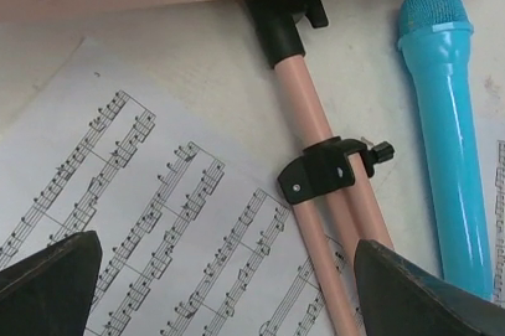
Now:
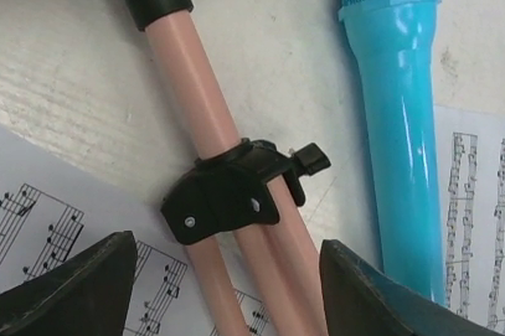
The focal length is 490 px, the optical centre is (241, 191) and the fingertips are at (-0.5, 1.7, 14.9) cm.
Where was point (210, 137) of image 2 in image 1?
[312, 132]
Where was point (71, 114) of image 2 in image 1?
[224, 105]
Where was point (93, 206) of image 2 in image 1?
[232, 161]
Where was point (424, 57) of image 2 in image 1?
[462, 71]
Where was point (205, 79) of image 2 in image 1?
[311, 97]
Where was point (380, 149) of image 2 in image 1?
[432, 143]
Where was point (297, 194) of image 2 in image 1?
[369, 168]
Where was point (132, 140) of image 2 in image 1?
[261, 130]
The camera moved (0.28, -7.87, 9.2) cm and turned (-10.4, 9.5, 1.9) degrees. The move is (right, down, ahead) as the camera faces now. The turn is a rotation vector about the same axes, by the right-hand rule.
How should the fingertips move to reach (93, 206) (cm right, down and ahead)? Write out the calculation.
Same point in image 1: (232, 161)
Lens distortion: small
Corrected for the turn = (232, 161) rotated by (10.4, -9.5, -1.9) degrees = (145, 70)
Shift in y = 70 - 206 = -136 px
Pixels from centre = 70 - 191 = -121 px
Depth = (focal length * move down - pixels from centre * move ahead) / shift = (490 * (-7.87) - (-121) * 9.2) / (-136) = (-3856.3 - (-1113.2)) / (-136) = -2743.1 / (-136) = 20.2 cm
Right of the camera = (x - centre x) * depth / focal length = (93 - 241) * 20.2 / 490 = -6.1 cm
Down from the camera = (y - centre y) * depth / focal length = (206 - 191) * 20.2 / 490 = 0.6 cm
Offset = (right, down, depth) - fingertips = (-6.1, 0.6, 20.2) - (-0.5, 1.7, 14.9) = (-5.6, -1.1, 5.3) cm
If I closed now, would that point be between the fingertips? no
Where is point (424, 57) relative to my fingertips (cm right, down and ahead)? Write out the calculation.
Same point in image 1: (462, 71)
Lens distortion: small
Corrected for the turn = (462, 71) rotated by (10.4, -9.5, -1.9) degrees = (375, -25)
Shift in y = -25 - 57 = -82 px
Pixels from centre = -25 - 191 = -216 px
Depth = (focal length * move down - pixels from centre * move ahead) / shift = (490 * (-7.87) - (-216) * 9.2) / (-82) = (-3856.3 - (-1987.2)) / (-82) = -1869.1 / (-82) = 22.8 cm
Right of the camera = (x - centre x) * depth / focal length = (424 - 241) * 22.8 / 490 = 8.5 cm
Down from the camera = (y - centre y) * depth / focal length = (57 - 191) * 22.8 / 490 = -6.2 cm
Offset = (right, down, depth) - fingertips = (8.5, -6.2, 22.8) - (-0.5, 1.7, 14.9) = (9.0, -7.9, 7.9) cm
If I closed now, would that point be between the fingertips? no
